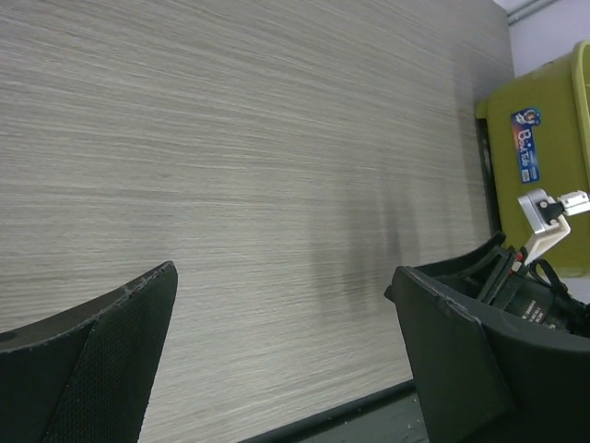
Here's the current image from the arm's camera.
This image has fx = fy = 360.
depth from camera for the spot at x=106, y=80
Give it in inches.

about 11.9 in

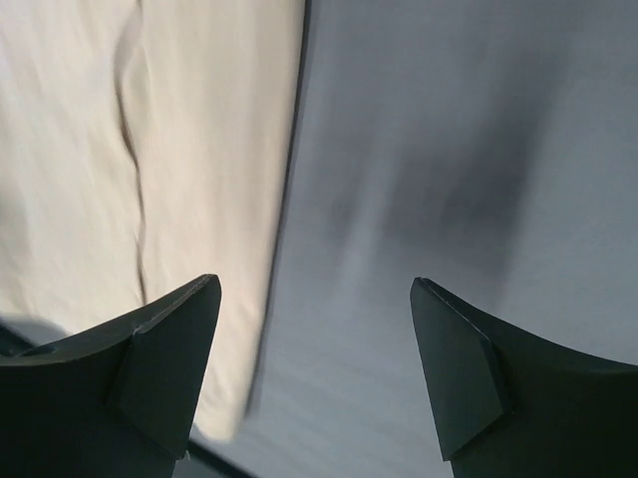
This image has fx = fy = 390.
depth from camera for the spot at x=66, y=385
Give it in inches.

about 2.4 in

